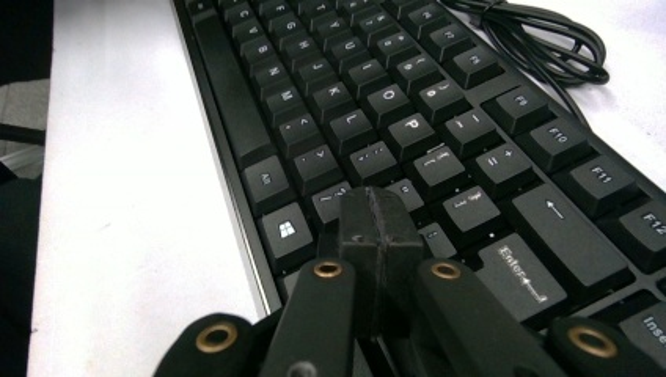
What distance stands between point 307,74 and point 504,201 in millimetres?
99

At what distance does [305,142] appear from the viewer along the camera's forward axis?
13.7cm

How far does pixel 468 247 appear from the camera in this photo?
0.352 feet

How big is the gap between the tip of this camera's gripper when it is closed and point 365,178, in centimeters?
1.5

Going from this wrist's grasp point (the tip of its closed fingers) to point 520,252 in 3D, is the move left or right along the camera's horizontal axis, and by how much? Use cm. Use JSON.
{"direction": "right", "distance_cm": 4.7}

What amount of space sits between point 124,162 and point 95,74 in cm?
8.7

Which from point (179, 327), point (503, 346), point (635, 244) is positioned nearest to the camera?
point (503, 346)

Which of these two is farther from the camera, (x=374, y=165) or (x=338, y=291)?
(x=374, y=165)

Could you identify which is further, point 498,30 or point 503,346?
point 498,30

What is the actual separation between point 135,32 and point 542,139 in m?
0.255

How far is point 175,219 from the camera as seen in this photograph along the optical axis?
14.8cm

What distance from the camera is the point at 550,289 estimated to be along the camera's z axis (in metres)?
0.094

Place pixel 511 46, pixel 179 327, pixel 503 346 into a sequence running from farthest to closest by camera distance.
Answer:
pixel 511 46, pixel 179 327, pixel 503 346

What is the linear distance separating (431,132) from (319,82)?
57mm

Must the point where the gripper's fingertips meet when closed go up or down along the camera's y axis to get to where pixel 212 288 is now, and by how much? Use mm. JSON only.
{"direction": "down", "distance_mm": 31}

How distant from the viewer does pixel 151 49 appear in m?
0.220

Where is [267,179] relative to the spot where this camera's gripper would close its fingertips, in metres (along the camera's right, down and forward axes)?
(-0.034, -0.010, 0.019)

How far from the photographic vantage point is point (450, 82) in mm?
138

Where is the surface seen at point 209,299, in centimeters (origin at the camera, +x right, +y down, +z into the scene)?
(-4.6, 4.1, 12.6)

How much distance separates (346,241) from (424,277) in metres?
0.017

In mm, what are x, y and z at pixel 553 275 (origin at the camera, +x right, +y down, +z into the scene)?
(65, 25, 99)

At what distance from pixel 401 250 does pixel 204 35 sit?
17.7cm

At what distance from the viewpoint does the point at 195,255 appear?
137 mm

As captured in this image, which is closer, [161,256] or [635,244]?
[635,244]

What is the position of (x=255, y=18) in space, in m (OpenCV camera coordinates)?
(-0.043, -0.095, 0.189)

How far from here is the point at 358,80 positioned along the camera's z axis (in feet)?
0.487

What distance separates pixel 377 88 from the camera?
14.8 centimetres
